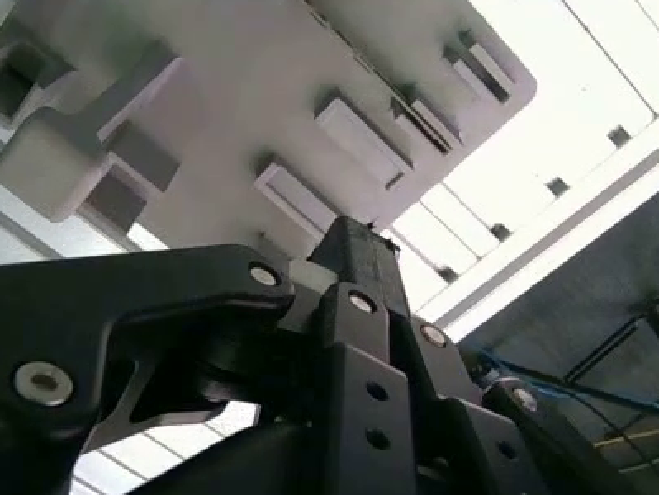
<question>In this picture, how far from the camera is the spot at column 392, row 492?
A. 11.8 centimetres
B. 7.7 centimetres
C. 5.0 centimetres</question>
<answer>B. 7.7 centimetres</answer>
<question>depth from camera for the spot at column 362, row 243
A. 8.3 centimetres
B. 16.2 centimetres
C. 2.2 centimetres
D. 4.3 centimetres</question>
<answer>B. 16.2 centimetres</answer>
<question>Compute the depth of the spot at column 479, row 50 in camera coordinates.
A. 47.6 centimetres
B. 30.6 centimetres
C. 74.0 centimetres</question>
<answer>B. 30.6 centimetres</answer>
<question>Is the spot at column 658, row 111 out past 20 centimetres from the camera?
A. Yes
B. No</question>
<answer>A. Yes</answer>
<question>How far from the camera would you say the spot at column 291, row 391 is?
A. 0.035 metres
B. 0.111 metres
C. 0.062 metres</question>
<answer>B. 0.111 metres</answer>
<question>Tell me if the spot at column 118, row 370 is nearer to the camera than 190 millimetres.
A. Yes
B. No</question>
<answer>A. Yes</answer>
